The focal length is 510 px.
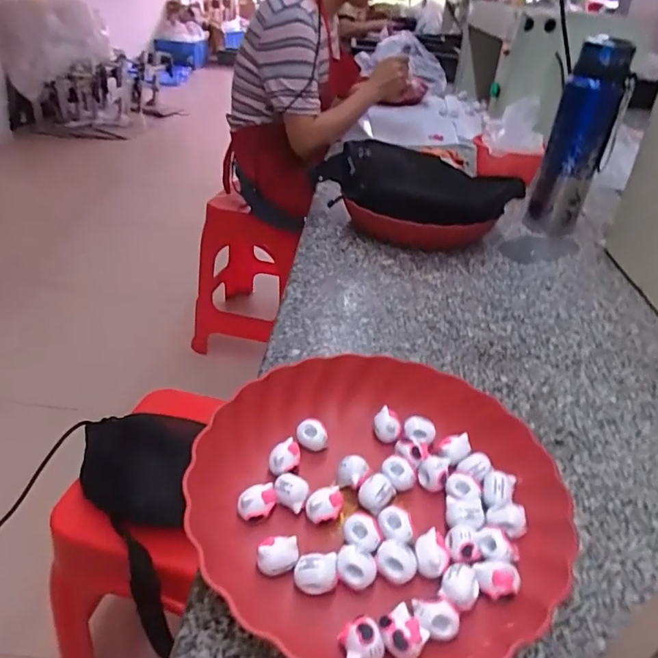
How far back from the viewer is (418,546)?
1.070ft

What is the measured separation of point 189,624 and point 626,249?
755 mm

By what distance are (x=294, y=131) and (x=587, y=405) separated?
0.999 metres

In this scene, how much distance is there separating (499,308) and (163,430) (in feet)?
1.539

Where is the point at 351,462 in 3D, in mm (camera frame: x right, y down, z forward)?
(16, 97, 367)

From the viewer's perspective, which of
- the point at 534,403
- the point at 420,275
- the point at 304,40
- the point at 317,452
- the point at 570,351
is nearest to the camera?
the point at 317,452

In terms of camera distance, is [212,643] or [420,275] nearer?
[212,643]

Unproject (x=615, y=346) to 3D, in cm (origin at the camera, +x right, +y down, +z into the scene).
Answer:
(32.2, 2.0, 57.0)

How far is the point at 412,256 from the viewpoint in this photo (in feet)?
2.398

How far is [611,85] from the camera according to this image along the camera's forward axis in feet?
2.322

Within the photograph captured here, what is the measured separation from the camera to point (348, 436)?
426mm

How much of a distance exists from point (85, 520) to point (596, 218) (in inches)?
37.65

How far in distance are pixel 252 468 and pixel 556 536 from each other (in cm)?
20.8

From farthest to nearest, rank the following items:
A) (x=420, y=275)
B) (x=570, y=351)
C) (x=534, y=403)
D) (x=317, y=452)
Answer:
(x=420, y=275), (x=570, y=351), (x=534, y=403), (x=317, y=452)

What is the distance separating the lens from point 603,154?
2.547ft

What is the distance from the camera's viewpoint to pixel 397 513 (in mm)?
338

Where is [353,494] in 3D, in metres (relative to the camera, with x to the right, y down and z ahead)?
(0.018, 0.122, 0.372)

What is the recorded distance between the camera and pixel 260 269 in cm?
209.7

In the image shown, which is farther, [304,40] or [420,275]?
[304,40]

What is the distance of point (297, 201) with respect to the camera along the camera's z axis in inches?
58.29

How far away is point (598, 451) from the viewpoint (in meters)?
0.433

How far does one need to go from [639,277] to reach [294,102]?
0.797 meters
